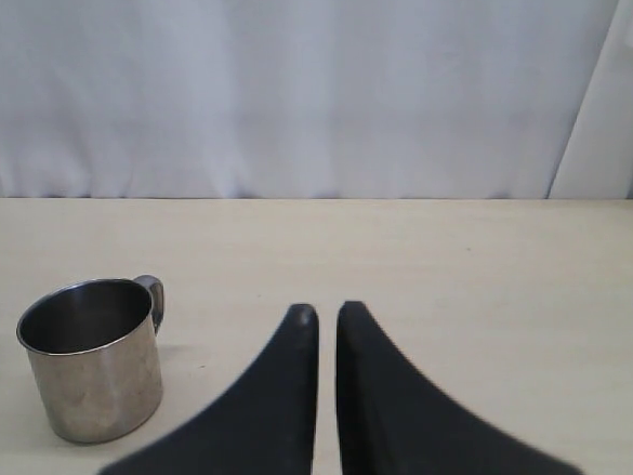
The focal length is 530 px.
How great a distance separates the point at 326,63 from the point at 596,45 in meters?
0.318

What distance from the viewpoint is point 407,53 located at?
63.1cm

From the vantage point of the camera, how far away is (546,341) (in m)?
0.467

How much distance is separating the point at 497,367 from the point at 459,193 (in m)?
0.339

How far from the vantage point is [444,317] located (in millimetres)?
495

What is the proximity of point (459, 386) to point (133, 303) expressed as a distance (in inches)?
9.98

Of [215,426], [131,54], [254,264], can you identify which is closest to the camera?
[215,426]

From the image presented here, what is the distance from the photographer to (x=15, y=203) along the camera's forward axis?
0.699m

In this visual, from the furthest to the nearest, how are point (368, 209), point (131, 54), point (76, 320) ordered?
point (368, 209) → point (131, 54) → point (76, 320)

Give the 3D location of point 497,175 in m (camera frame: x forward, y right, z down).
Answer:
(0.717, 0.241, -0.083)

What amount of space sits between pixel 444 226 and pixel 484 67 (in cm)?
19.7

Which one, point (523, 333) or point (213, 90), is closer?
point (523, 333)

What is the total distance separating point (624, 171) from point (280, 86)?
469mm

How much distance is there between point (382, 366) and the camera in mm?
87

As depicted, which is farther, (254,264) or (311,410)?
(254,264)

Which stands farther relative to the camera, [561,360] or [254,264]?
[254,264]

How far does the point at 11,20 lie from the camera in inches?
23.68

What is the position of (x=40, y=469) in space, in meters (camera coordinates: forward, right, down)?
(0.346, -0.176, 0.148)

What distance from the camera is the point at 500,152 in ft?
2.294

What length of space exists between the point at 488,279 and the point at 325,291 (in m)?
0.170

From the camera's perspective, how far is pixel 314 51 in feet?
2.057

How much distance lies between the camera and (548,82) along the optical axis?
653 mm

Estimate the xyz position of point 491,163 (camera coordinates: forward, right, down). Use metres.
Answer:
(0.707, 0.231, -0.097)
